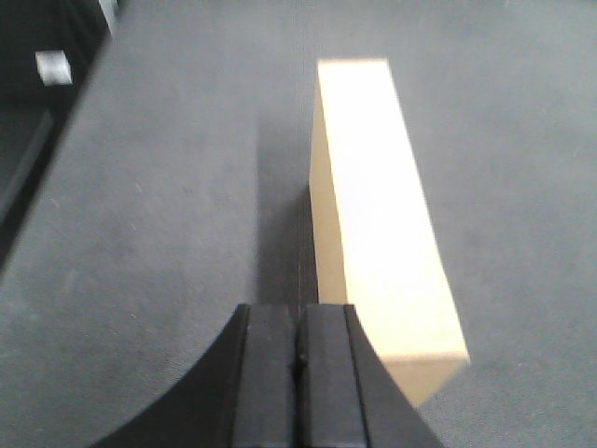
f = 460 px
- The surface at [242, 265] is it farther from camera than the package at [382, 215]?
- Yes
- i need the depth for the surface at [182, 112]
(Unit: centimeters)
- Around 51.8 centimetres
- Find the depth of the surface at [562, 25]. (Unit: centimeters)
- Around 69.1 centimetres
